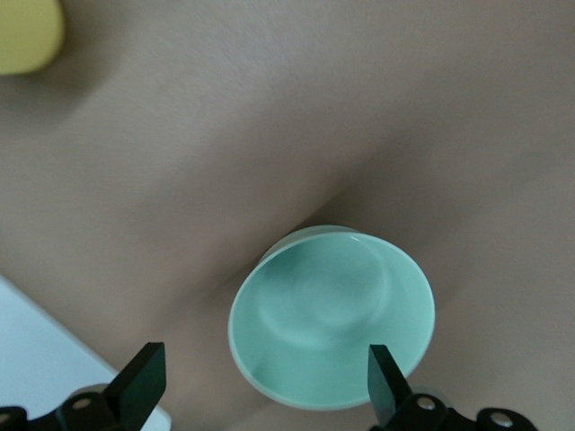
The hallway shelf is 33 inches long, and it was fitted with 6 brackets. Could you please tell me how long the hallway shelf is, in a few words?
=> 33 inches
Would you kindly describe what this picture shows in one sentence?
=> An open, round mint-green container sits on a plain brownish-grey surface between two black gripper fingers, with part of a yellow object and a pale bluish-white object at the edges.
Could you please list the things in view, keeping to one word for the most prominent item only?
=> Cup
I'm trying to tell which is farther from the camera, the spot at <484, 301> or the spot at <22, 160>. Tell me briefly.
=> The spot at <484, 301> is further.
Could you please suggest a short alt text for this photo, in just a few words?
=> Mint-green cup near a black gripper
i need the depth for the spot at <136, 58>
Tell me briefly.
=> Close to 18.3 centimeters.
